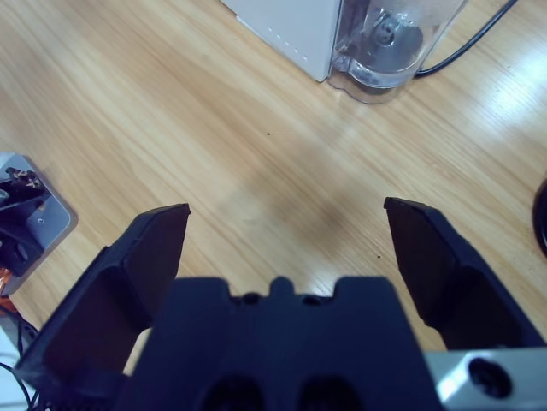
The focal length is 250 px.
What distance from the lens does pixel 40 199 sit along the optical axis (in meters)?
0.250

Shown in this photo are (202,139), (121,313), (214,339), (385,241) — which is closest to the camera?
(214,339)

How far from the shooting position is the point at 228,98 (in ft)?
0.873

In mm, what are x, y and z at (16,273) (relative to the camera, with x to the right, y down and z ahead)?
(-256, 54, 238)

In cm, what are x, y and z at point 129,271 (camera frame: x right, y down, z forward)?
(-4.3, 1.5, 7.3)

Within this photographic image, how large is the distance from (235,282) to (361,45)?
228 mm

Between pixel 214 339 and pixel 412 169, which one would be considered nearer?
pixel 214 339

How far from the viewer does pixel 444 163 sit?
0.796 ft

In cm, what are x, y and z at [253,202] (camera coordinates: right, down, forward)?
(-2.6, -1.5, 24.8)

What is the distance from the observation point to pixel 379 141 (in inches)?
9.83

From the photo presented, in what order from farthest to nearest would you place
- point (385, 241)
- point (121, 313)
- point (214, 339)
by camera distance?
1. point (385, 241)
2. point (121, 313)
3. point (214, 339)

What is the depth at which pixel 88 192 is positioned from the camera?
260mm

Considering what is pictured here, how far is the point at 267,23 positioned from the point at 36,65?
0.282m

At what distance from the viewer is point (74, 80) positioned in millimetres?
281

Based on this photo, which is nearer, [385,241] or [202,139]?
[385,241]

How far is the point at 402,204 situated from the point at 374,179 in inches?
5.86

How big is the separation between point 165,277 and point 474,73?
33.6 cm

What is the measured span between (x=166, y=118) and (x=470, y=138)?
30.7cm

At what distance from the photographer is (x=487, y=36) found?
0.259 metres

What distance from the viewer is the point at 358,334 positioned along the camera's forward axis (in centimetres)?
4.8

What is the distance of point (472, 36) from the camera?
260 mm

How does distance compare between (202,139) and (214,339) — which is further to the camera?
(202,139)

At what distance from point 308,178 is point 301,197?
0.80 inches
